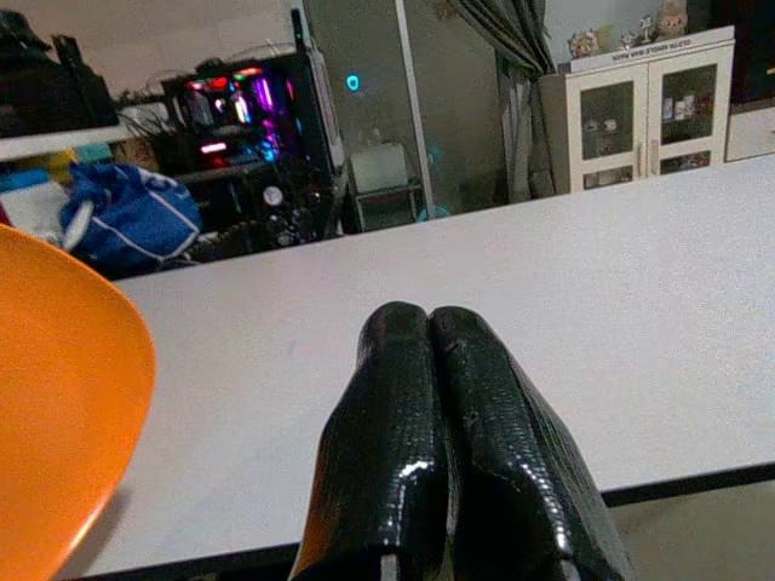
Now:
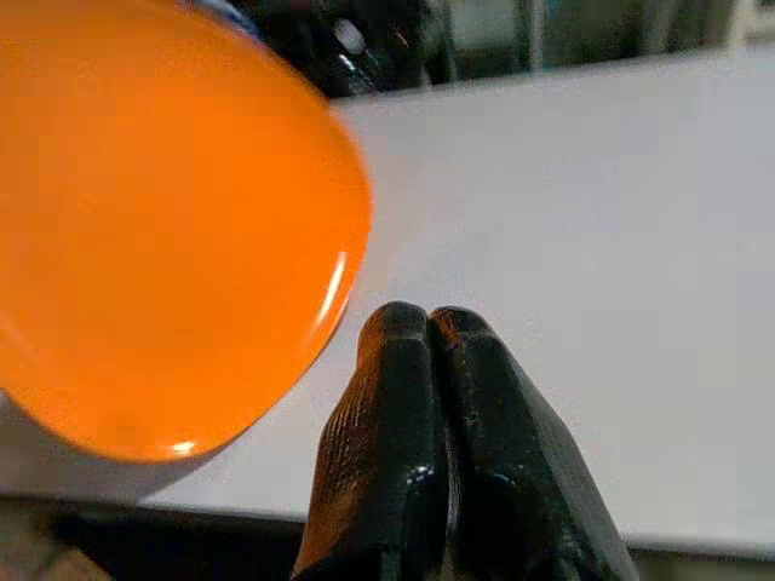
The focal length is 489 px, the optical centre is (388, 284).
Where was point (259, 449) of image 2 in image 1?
[261, 494]
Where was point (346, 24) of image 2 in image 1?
[270, 187]
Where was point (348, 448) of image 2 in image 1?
on the gripper
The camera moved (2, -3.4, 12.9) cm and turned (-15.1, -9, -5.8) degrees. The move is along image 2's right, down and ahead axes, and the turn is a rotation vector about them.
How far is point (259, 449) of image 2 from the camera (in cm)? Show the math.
Match in image 1: (261, 494)
Lens distortion: small
Without the rotation = (261, 494) rotated by (15.1, 9, 5.8) degrees = (334, 342)
Parallax in y = 342 - 449 = -107 px
Pixels from centre = 342 - 284 = 58 px
Depth = (focal length · move down - pixels from centre · move ahead) / parallax = (489 · (-3.4) - 58 · 12.9) / (-107) = (-1662.6 - 748.2) / (-107) = -2410.8 / (-107) = 22.5 cm
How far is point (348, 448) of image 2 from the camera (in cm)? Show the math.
Match in image 1: it moves with the camera, so can't triangulate
Depth ≈ 6.1 cm
